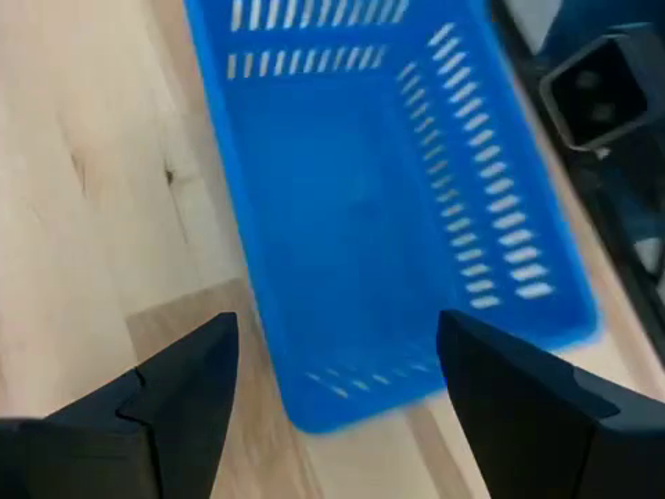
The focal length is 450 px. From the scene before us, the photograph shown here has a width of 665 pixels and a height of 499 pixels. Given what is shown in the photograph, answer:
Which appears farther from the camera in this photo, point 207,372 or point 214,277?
point 214,277

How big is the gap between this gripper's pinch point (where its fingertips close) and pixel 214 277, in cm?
8.6

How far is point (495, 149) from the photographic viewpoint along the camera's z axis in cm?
18.2

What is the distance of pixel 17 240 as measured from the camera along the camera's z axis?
0.522 ft

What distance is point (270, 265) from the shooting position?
0.189m

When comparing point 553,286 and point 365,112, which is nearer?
point 553,286

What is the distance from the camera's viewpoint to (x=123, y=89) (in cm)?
18.7

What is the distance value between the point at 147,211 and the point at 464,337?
0.137 m

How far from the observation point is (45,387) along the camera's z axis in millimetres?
151

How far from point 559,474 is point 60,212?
0.177 m

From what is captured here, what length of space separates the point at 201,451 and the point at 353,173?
0.513 feet

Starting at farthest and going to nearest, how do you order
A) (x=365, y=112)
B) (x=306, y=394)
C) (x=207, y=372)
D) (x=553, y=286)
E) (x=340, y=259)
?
(x=365, y=112), (x=340, y=259), (x=553, y=286), (x=306, y=394), (x=207, y=372)

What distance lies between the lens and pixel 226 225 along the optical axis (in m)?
0.187

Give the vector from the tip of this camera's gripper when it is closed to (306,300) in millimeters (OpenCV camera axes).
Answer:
(-12, 1, 80)

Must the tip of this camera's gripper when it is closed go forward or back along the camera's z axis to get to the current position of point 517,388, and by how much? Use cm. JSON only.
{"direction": "back", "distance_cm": 3.4}

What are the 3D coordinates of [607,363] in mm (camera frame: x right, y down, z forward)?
(136, 57, 232)

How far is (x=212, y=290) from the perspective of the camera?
0.587 feet

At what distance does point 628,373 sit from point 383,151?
166 mm

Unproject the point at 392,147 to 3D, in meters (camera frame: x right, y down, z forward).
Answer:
(0.029, -0.050, 0.222)

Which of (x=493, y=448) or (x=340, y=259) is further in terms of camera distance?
(x=340, y=259)

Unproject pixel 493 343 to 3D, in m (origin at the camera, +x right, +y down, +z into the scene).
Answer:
(0.030, 0.018, 0.087)

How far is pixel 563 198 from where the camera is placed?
0.815ft

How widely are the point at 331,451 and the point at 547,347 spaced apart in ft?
0.296

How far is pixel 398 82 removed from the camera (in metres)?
0.222

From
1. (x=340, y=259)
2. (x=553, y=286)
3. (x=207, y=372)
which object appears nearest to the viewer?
(x=207, y=372)

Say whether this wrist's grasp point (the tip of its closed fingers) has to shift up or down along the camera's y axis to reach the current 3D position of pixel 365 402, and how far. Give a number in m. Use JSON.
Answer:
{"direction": "down", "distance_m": 0.024}

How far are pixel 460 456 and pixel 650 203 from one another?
0.158 m
